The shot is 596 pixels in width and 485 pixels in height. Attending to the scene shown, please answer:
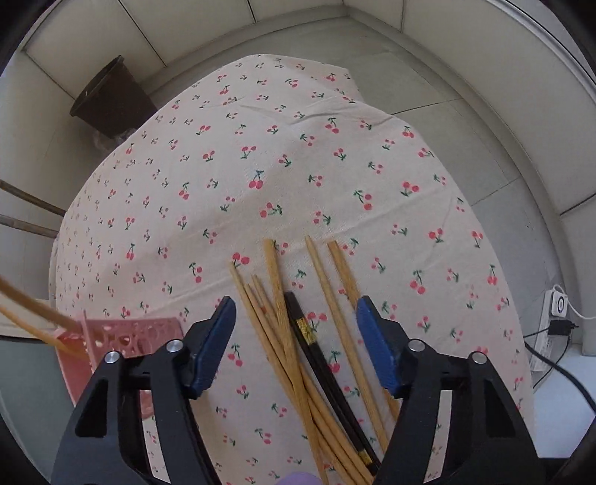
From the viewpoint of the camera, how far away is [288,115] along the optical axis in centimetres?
20.0

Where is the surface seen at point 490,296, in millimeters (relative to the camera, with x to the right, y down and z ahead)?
(162, 45, 139)

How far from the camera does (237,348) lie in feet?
0.542

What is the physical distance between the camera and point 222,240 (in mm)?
184

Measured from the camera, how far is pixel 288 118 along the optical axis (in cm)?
19.8

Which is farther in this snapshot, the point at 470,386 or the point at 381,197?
the point at 381,197

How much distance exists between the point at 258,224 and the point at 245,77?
0.654ft

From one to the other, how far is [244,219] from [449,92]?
0.755 meters

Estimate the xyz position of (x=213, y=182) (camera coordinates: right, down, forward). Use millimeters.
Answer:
(-77, -55, 194)

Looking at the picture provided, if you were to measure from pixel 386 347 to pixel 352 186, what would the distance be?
135mm

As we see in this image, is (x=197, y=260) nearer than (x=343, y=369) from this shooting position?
No

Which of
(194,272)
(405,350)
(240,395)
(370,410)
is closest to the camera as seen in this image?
(405,350)

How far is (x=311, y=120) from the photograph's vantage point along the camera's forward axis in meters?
0.194

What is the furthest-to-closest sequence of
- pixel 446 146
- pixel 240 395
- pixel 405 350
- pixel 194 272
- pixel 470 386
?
pixel 446 146 → pixel 194 272 → pixel 240 395 → pixel 405 350 → pixel 470 386

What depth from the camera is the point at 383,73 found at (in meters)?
0.534

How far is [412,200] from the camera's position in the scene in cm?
17.0

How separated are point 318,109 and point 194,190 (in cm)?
14.1

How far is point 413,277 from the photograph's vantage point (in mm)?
157

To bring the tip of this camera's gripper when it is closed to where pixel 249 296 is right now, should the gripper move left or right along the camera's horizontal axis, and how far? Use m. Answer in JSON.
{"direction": "left", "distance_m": 0.037}

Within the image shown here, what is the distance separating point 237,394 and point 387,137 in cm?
26.3

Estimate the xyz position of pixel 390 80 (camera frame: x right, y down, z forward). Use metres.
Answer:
(0.280, -0.491, 0.523)

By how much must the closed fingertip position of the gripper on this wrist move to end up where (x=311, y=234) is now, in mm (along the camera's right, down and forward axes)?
(11, -41, 45)

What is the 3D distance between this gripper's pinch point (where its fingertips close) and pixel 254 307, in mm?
51

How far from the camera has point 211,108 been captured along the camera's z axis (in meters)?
0.223

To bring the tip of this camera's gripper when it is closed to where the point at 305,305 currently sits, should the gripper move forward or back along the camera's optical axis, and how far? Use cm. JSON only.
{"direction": "forward", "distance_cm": 3.5}

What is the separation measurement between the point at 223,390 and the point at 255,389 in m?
0.031
